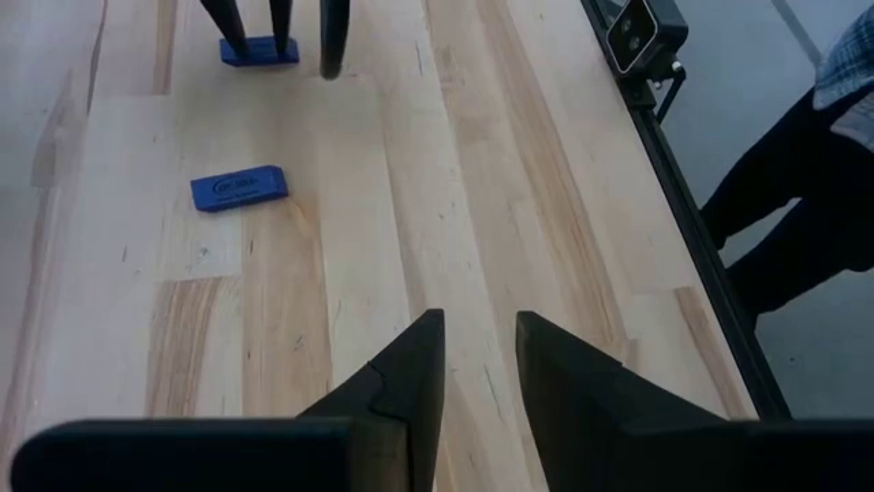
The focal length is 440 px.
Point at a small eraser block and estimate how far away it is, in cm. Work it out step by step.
Position in the image: (247, 186)
Endpoints: (193, 198), (284, 180)
Span in pixels = √((284 − 193)² + (198 − 180)²) = 93 px
Physical span ≈ 4.9 cm
Distance from the camera = focal length × physical span / span in pixels = 440 × 4.9 / 93 = 23.2 cm
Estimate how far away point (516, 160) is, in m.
0.295
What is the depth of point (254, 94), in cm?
28.3
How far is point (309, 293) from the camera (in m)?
0.236
